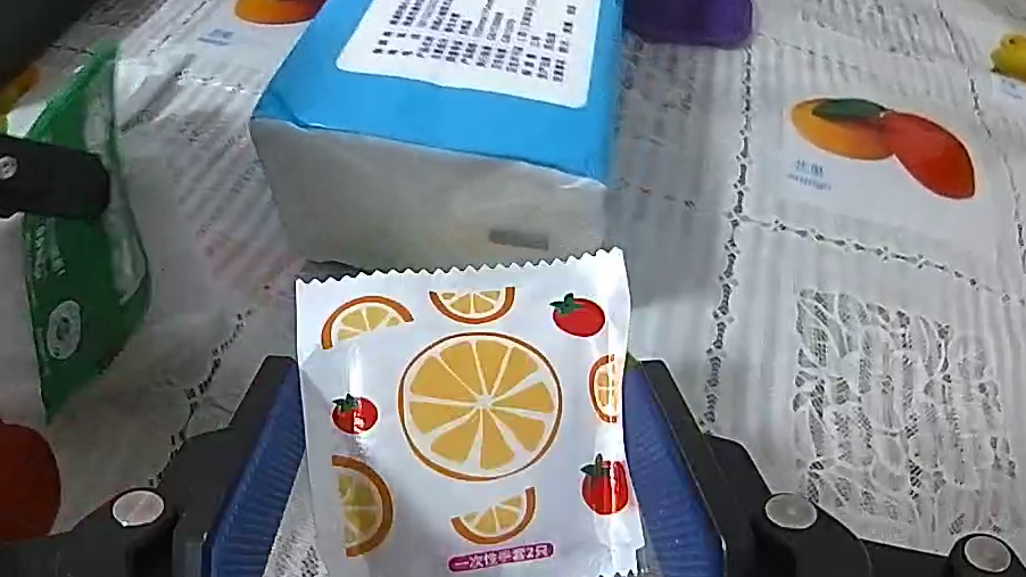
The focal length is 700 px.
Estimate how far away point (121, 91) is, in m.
0.26
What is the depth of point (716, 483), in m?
0.08
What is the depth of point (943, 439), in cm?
15.7
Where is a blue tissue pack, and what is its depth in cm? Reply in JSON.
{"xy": [435, 122], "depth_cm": 16.2}
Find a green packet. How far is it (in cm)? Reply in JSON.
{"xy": [87, 265], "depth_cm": 17.4}
